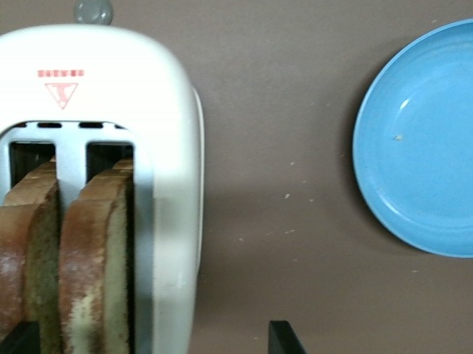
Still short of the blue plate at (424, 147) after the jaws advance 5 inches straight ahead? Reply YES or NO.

YES

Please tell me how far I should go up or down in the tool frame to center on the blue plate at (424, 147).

Shift 3.0 inches up.

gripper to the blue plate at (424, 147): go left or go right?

Hmm, right.

